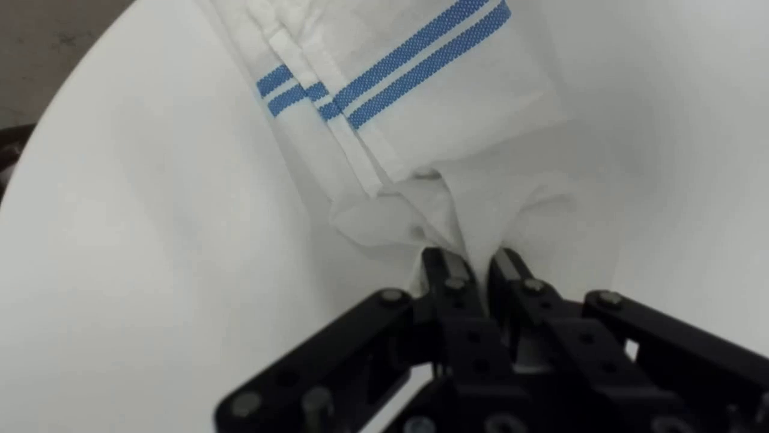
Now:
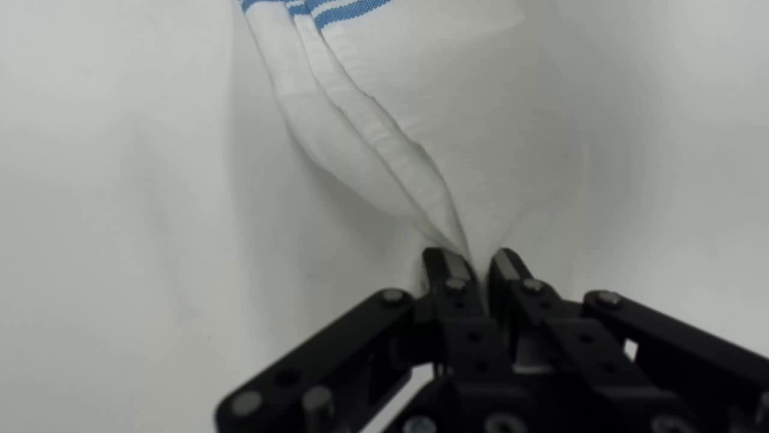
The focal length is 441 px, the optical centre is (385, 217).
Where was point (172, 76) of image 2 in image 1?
[251, 252]
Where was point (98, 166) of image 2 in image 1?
[201, 346]
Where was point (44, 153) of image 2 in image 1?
[151, 346]
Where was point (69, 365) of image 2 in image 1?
out of view
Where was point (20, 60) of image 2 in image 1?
[112, 271]
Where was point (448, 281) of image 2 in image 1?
on the gripper
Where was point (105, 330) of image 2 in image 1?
out of view
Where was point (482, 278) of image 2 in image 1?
on the gripper
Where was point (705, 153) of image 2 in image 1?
out of view
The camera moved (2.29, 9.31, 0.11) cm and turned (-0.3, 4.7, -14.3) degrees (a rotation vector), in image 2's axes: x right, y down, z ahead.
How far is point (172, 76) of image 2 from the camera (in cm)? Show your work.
In image 1: (251, 252)
Lens distortion: small
With the camera's turn undone = (251, 252) rotated by (0.3, -4.7, 14.3) degrees = (206, 211)
Parallax in y = 211 − 76 = 135 px
Pixels from centre = 211 − 217 = -6 px
Depth = (focal length × move down − pixels from centre × move ahead) / parallax = (441 × 9.31 − (-6) × 0.11) / 135 = (4105.71 − (-0.66)) / 135 = 4106.37 / 135 = 30.4 cm
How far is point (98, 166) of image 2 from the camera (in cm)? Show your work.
In image 1: (201, 346)
Lens distortion: small
With the camera's turn undone = (201, 346) rotated by (0.3, -4.7, 14.3) degrees = (130, 293)
Parallax in y = 293 − 166 = 127 px
Pixels from centre = 293 − 217 = 76 px
Depth = (focal length × move down − pixels from centre × move ahead) / parallax = (441 × 9.31 − 76 × 0.11) / 127 = (4105.71 − 8.36) / 127 = 4097.35 / 127 = 32.3 cm
